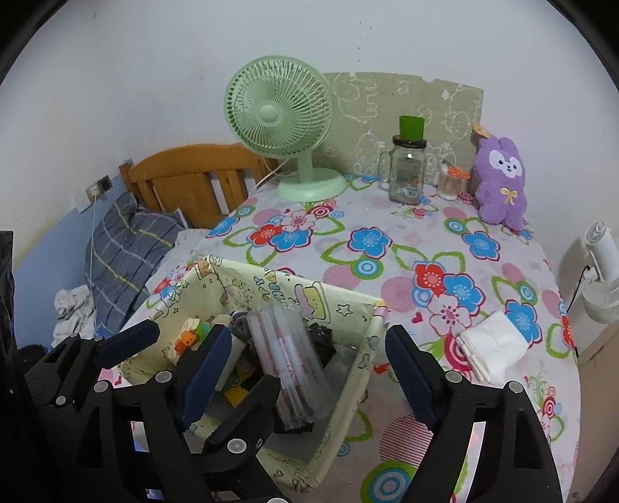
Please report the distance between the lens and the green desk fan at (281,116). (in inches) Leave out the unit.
14.1
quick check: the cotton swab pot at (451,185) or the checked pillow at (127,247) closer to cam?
cotton swab pot
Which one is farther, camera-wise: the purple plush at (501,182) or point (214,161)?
point (214,161)
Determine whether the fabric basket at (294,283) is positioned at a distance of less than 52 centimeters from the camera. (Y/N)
Y.
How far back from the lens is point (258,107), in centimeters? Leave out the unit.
35.3
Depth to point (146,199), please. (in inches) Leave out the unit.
39.8
